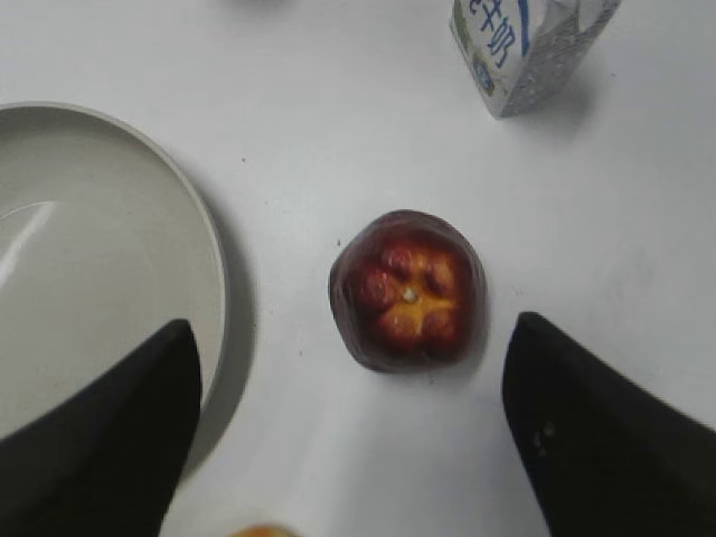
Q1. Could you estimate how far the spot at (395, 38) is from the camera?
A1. Approx. 29.3 centimeters

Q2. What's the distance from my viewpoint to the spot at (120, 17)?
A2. Approx. 30.6 centimeters

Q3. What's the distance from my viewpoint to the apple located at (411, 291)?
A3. Approx. 19.4 centimeters

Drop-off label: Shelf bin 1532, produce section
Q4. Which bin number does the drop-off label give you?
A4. The label gives bin number 1532.

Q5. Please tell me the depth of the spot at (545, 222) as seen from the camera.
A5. Approx. 27.0 centimeters

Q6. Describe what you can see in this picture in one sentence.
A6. A shiny dark red apple sits on a white surface between my two black gripper fingers, with a pale round dish to the left and part of a carton at the top.

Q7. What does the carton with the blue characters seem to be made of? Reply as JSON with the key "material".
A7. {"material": "cardboard"}

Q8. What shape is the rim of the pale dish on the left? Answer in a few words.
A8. Round, partly out of view

